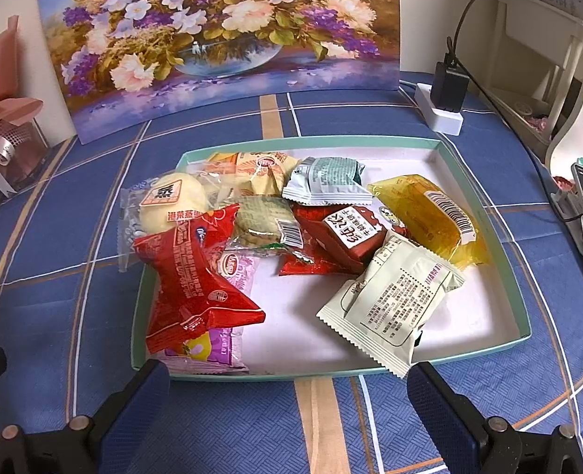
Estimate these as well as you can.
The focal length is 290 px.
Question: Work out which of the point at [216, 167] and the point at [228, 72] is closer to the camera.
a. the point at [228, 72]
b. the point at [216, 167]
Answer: b.

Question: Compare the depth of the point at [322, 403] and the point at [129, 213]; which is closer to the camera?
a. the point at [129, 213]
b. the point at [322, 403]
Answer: b.

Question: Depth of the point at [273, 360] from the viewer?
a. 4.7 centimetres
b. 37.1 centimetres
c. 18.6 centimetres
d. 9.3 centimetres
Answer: c.

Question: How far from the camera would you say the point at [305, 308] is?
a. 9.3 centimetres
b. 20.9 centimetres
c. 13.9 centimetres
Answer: b.

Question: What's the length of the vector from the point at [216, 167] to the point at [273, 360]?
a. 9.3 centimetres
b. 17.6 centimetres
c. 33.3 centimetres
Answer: b.

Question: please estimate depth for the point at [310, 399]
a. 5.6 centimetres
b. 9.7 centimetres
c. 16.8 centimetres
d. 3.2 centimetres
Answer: c.

